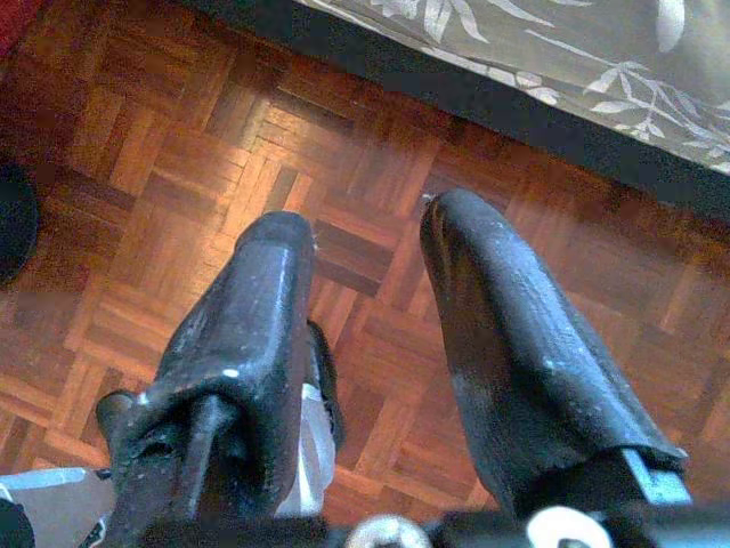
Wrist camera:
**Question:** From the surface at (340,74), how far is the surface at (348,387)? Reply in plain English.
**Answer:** The straight-line distance between the surface at (340,74) and the surface at (348,387) is 46.0 cm.

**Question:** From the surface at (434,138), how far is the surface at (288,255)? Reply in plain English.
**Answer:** The straight-line distance between the surface at (434,138) and the surface at (288,255) is 63.0 cm.

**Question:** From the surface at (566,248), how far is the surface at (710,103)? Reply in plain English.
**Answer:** The straight-line distance between the surface at (566,248) and the surface at (710,103) is 30.6 cm.

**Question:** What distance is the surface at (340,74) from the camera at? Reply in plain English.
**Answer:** The distance from the camera to the surface at (340,74) comes out to 65.7 cm.

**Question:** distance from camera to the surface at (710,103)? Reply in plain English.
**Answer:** Measured from the camera, the surface at (710,103) is 39.1 cm away.

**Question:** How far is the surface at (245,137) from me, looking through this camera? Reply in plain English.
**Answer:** From the viewpoint of this photo, the surface at (245,137) is 66.7 cm away.

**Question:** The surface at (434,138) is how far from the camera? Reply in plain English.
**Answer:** The z-distance from the camera to the surface at (434,138) is 66.3 cm.

